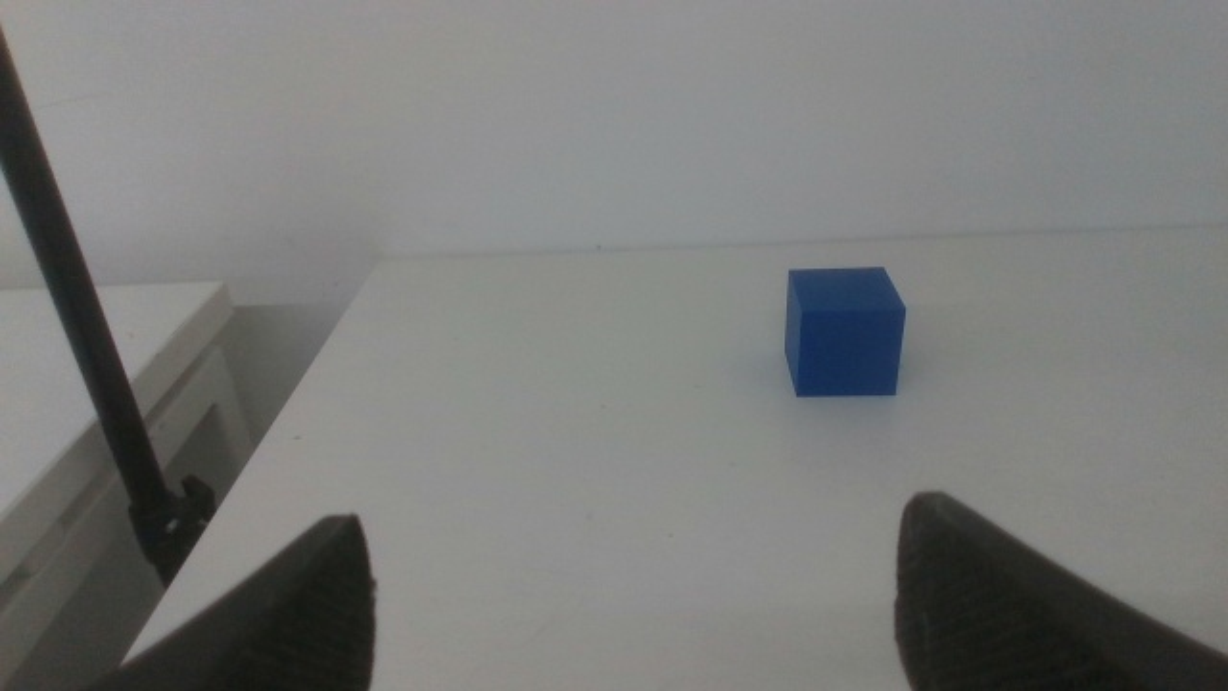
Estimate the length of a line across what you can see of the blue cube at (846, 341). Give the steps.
Actual span ≈ 6.9 cm
Endpoints: (846, 269), (846, 396)
Span in the image = 396 − 269 = 127 px
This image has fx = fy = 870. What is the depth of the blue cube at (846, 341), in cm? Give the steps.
Distance = focal length × actual span ÷ span in the image = 870 × 6.9 ÷ 127 = 47.3 cm
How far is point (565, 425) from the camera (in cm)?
45.1
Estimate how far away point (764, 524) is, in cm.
37.5
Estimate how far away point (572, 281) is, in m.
0.611
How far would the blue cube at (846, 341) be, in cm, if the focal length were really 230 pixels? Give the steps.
Distance = focal length × actual span ÷ span in the image = 230 × 6.9 ÷ 127 = 12.5 cm
